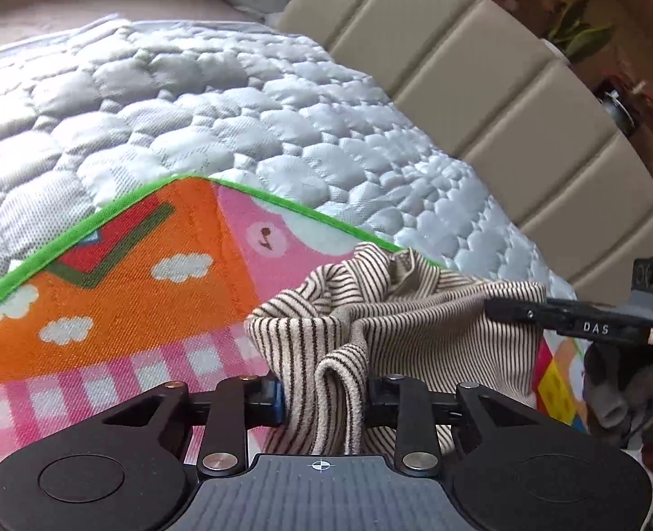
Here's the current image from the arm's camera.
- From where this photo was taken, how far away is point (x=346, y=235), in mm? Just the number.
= 289
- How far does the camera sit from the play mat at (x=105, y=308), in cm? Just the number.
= 15.3
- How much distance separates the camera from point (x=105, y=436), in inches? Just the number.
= 2.3
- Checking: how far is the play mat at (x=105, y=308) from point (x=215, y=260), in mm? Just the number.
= 75
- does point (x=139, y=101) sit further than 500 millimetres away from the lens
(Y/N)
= N
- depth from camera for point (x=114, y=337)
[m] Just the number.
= 0.148
